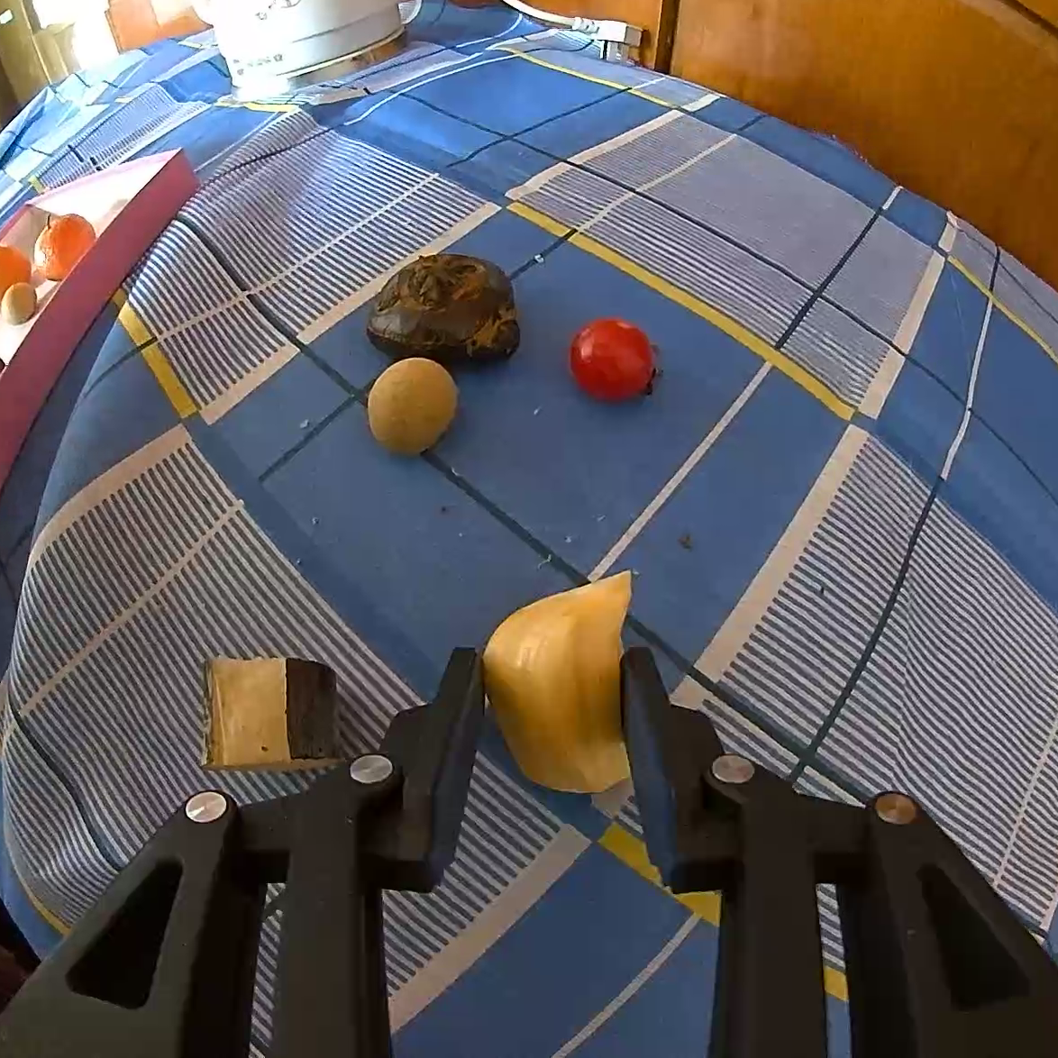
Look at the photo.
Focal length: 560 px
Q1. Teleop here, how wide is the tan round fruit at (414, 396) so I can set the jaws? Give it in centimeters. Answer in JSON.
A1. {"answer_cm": 2.8}

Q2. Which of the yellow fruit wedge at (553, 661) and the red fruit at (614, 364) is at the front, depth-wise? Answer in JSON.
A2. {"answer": "yellow fruit wedge"}

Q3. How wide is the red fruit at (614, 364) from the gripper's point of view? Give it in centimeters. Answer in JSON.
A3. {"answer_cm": 2.5}

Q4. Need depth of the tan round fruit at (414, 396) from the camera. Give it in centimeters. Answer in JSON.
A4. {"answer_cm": 14.9}

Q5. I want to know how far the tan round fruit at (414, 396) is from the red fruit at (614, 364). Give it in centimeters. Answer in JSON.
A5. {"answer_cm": 5.9}

